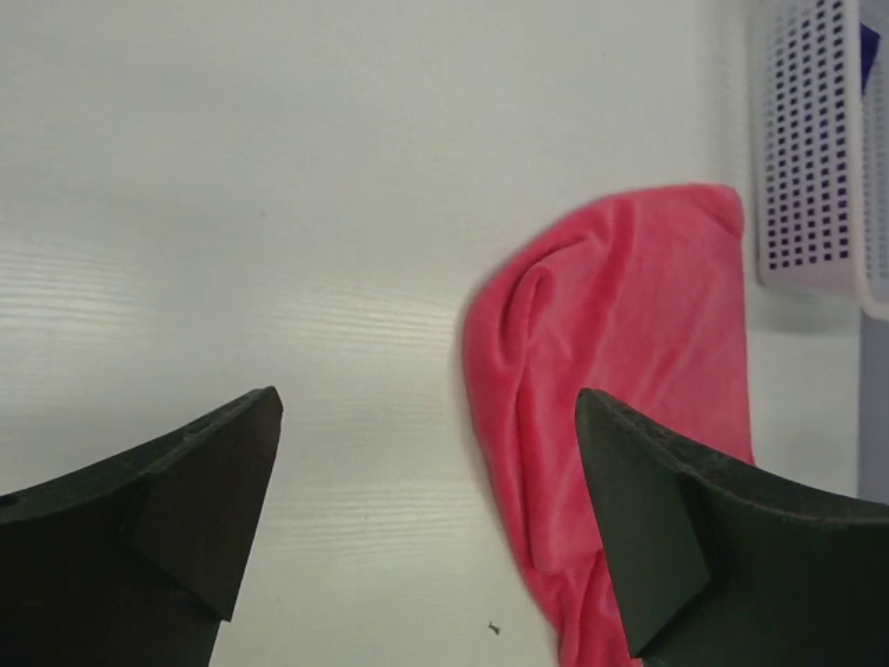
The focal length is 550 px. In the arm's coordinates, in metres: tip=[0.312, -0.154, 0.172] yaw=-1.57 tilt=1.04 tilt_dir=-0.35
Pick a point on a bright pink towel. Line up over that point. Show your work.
Bright pink towel: at (621, 302)
Spot straight below the gripper: (282, 387)
Offset right in the image ≈ 0.259 m
Offset up in the image ≈ 0.062 m
Image right, in the arm's axes = (cos(yaw), sin(yaw)) = (cos(-1.57), sin(-1.57)) = (0.001, -1.000)
Image up, in the arm's axes = (-sin(yaw), cos(yaw)) = (1.000, 0.001)
Move = offset right * image right + offset up * image up = 0.259 * (0.001, -1.000) + 0.062 * (1.000, 0.001) = (0.062, -0.259) m
Goal = tip + move = (0.312, -0.154) + (0.062, -0.259) = (0.374, -0.413) m
Distance to move = sqrt(0.062^2 + (-0.259)^2) = 0.266 m
Already lined up (within 0.02 m)? 0.266 >= 0.02, so no
